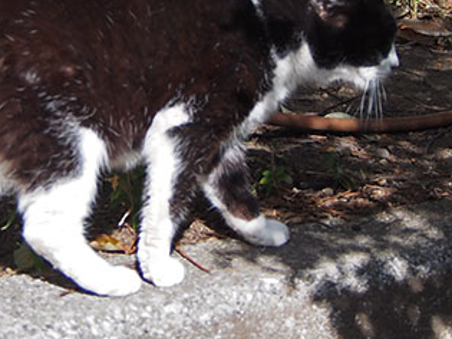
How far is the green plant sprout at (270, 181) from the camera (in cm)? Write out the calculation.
Opposite edges: (256, 180), (291, 180)
Physical span: about 13.1 cm
Span in pixels = 291 - 256 = 35 px
Focal length: about 970 px
Distance from the camera = focal length * physical span / span in pixels = 970 * 13.1 / 35 = 363.1 cm
